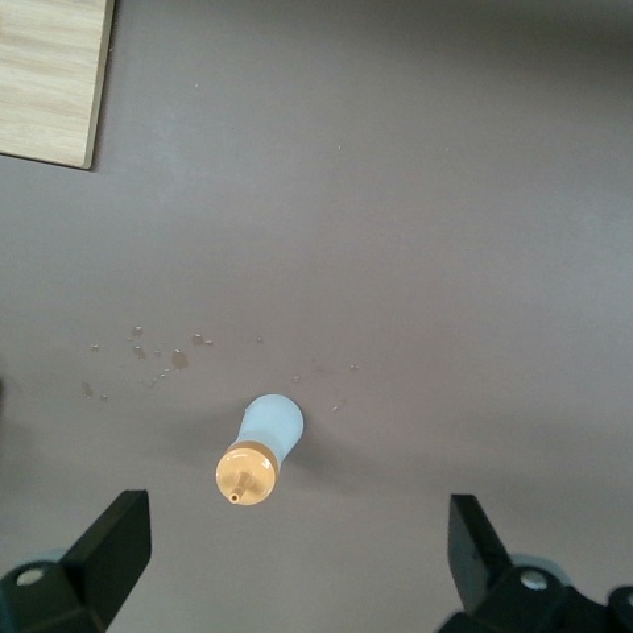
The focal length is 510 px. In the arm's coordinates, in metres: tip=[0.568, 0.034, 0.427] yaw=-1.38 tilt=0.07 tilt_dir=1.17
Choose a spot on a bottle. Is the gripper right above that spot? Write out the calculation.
Bottle: pixel (273, 421)
Where the gripper would land: (345, 341)
Gap right in the image ≈ -0.076 m
Gap up in the image ≈ -0.076 m
Image right, in the arm's axes = (cos(yaw), sin(yaw)) = (cos(-1.38), sin(-1.38)) = (0.190, -0.982)
Image up, in the arm's axes = (-sin(yaw), cos(yaw)) = (0.982, 0.190)
Move = gap right * image right + gap up * image up = -0.076 * (0.190, -0.982) + (-0.076) * (0.982, 0.190) = (-0.089, 0.060) m
New position = tip + move = (0.568, 0.034) + (-0.089, 0.060) = (0.479, 0.094) m
Distance to move = sqrt((-0.089)^2 + 0.060^2) = 0.107 m
Lined up (within 0.02 m)? 0.107 >= 0.02, so no
